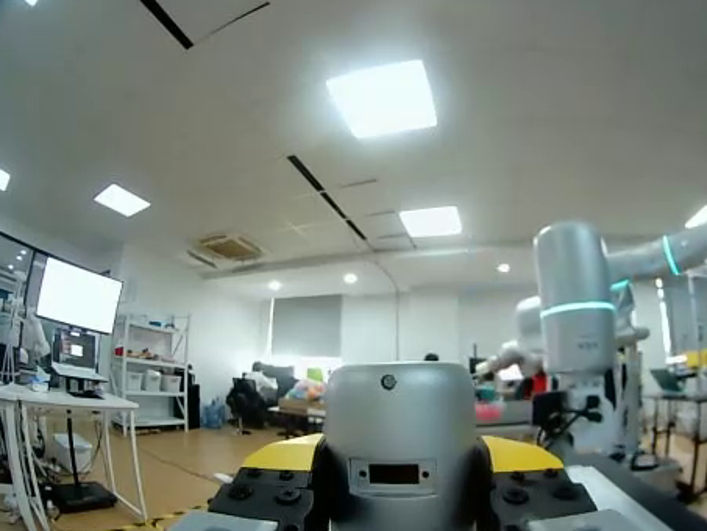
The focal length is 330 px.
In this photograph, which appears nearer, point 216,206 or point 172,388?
point 216,206

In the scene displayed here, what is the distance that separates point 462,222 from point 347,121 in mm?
1999

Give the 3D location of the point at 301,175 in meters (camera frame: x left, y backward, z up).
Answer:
(0.471, -2.844, 0.795)

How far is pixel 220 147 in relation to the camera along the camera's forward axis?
96.43 inches

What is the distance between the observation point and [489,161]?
2.492 metres

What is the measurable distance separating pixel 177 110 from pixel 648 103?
3337mm

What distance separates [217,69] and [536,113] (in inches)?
83.78

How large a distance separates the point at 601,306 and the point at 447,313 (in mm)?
4810

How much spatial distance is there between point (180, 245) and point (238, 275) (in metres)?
1.138

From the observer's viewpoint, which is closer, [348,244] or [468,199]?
[468,199]

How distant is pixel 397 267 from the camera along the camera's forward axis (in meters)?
4.640

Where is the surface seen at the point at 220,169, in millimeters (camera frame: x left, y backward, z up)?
(1211, -2729, 870)

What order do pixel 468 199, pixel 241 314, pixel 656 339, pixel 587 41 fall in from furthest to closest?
1. pixel 241 314
2. pixel 656 339
3. pixel 468 199
4. pixel 587 41

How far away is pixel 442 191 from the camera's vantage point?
117.87 inches

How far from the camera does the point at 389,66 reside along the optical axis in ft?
5.341

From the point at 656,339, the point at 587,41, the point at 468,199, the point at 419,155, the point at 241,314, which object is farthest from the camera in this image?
the point at 241,314

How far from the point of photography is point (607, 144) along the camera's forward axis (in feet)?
6.357

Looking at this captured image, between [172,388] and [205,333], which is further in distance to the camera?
[205,333]

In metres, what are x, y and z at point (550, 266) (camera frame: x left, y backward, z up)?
(-0.236, -0.349, 0.003)

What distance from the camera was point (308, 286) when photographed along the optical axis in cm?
543.3

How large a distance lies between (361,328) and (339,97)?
12.816 ft

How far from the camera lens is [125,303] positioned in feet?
12.781

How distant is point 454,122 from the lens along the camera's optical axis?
6.953 feet
